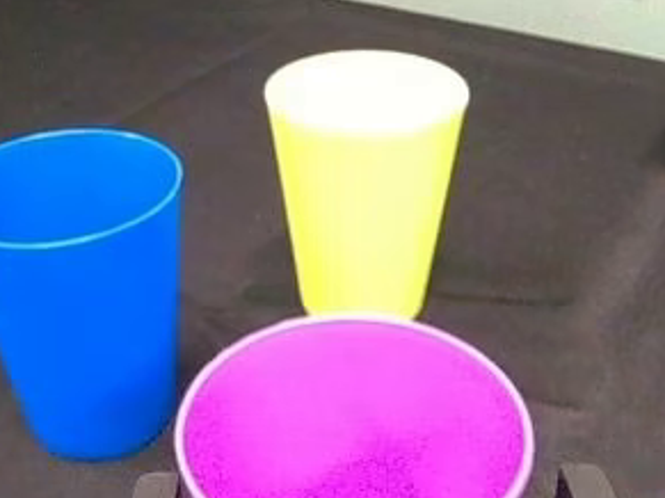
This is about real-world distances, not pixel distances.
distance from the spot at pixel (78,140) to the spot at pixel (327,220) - 3 inches.
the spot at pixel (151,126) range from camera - 18 inches.
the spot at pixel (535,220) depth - 15 inches.
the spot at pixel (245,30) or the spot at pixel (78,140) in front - The spot at pixel (78,140).
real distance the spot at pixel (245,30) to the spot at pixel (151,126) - 6 inches.
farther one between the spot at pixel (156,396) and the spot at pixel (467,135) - The spot at pixel (467,135).
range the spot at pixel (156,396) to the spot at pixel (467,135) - 10 inches.
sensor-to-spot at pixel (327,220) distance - 11 inches.
